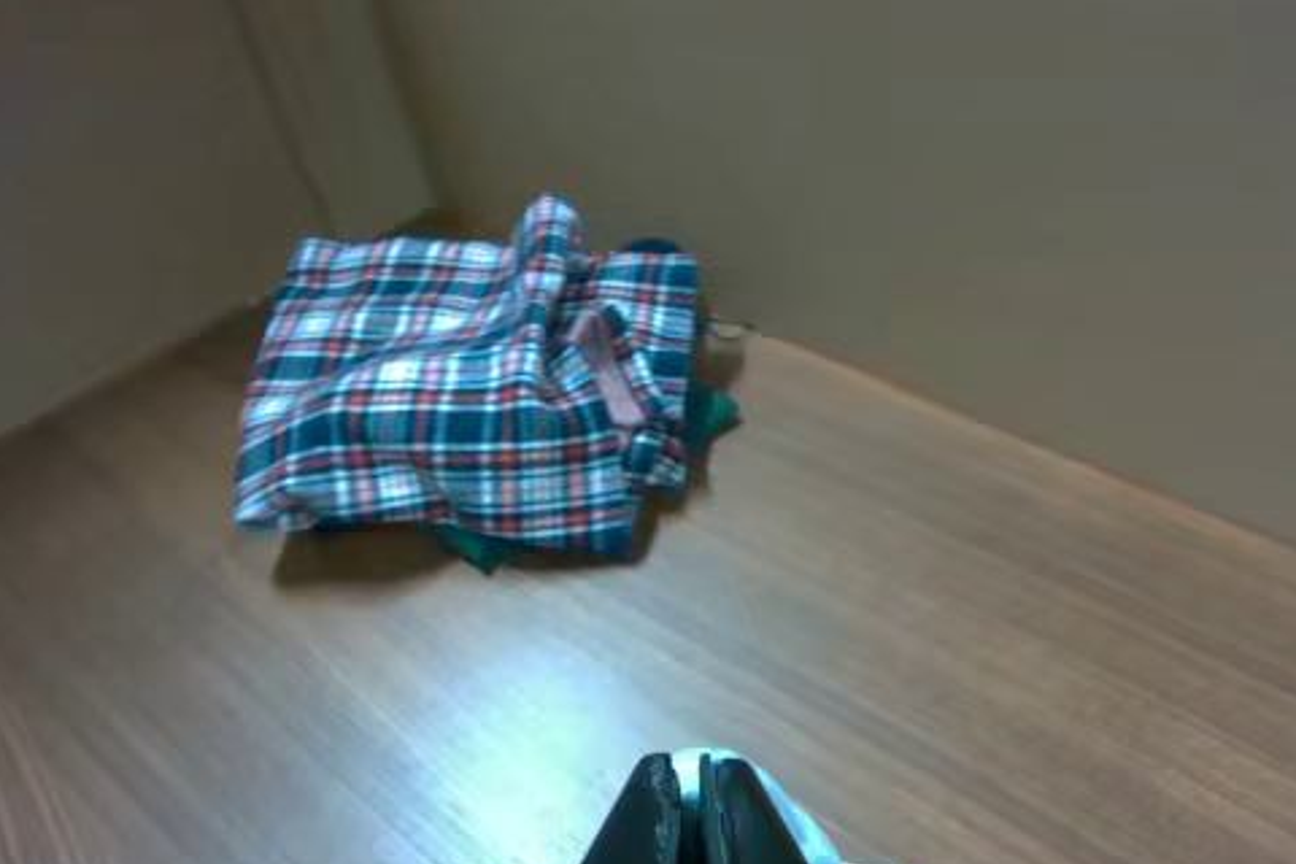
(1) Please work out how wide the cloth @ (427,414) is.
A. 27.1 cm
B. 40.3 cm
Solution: A. 27.1 cm
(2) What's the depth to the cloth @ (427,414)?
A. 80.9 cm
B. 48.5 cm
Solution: B. 48.5 cm
